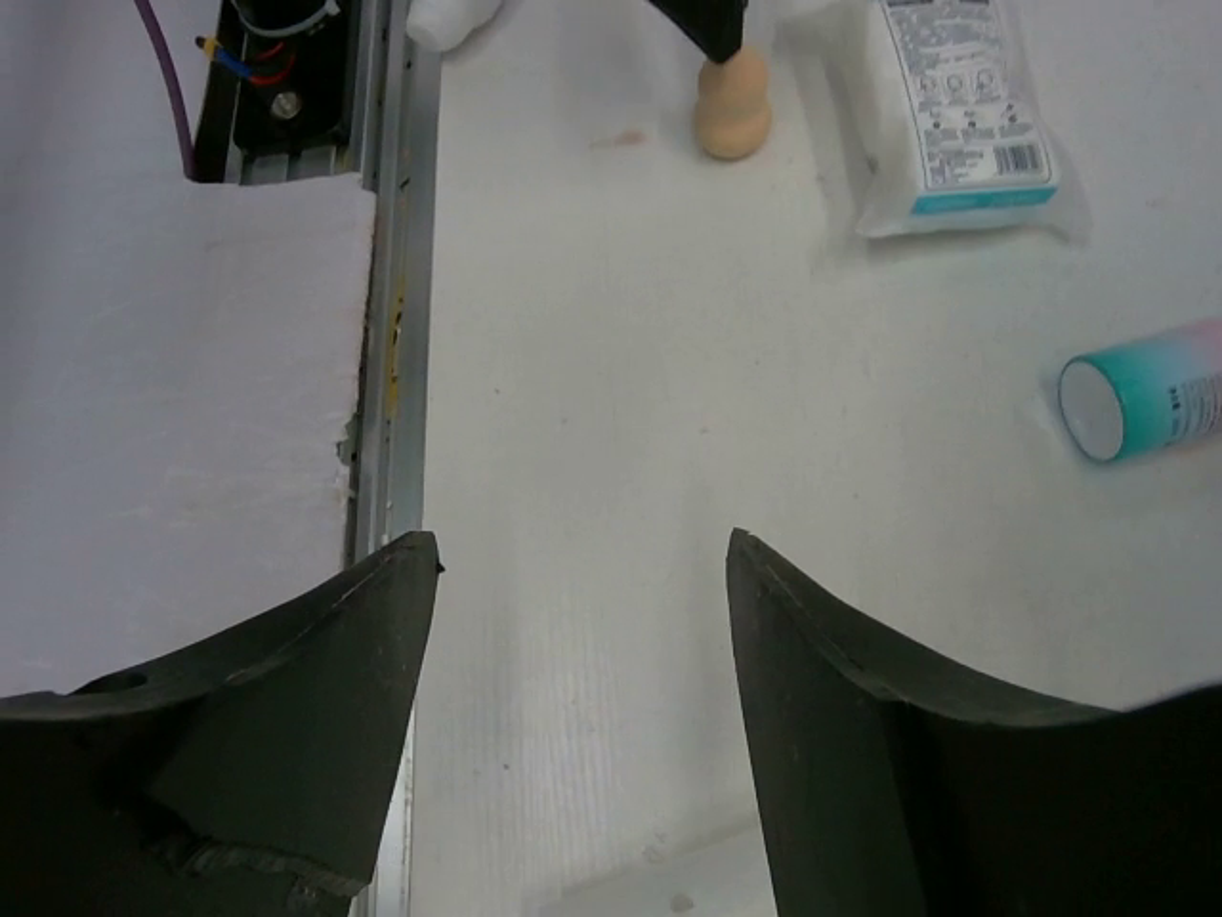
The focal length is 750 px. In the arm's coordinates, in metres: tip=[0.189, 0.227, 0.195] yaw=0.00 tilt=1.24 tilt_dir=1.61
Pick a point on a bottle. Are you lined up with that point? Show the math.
Bottle: pixel (1142, 396)
Going straight down, the gripper lands at: (650, 654)
Offset right in the image ≈ 0.187 m
Offset up in the image ≈ 0.085 m
Image right, in the arm's axes = (cos(yaw), sin(yaw)) = (cos(0.00), sin(0.00)) = (1.000, 0.000)
Image up, in the arm's axes = (-sin(yaw), cos(yaw)) = (0.000, 1.000)
Move = offset right · image right + offset up · image up = 0.187 · (1.000, 0.000) + 0.085 · (0.000, 1.000) = (0.187, 0.085) m
New position = tip + move = (0.189, 0.227) + (0.187, 0.085) = (0.376, 0.312) m
Length of the move = √(0.187² + 0.085²) = 0.205 m
Lined up (within 0.02 m)? 0.205 ≥ 0.02, so no
